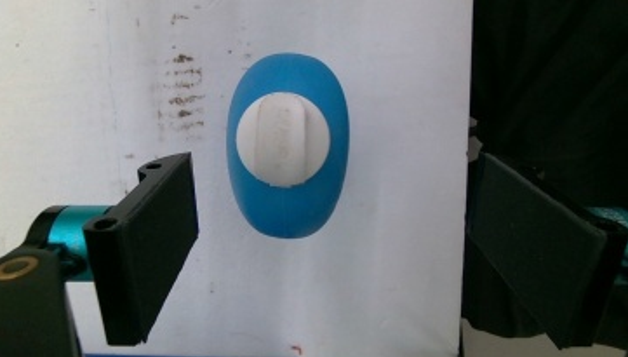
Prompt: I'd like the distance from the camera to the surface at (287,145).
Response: About 12.4 cm

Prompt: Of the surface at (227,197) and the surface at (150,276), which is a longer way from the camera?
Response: The surface at (227,197)

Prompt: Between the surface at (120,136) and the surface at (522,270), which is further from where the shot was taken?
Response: The surface at (120,136)

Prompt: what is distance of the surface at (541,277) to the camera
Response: About 8.2 cm

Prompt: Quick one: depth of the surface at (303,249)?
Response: About 33.5 cm

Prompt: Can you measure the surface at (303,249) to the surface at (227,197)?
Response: About 8.1 cm

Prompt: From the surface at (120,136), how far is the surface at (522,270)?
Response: About 31.9 cm

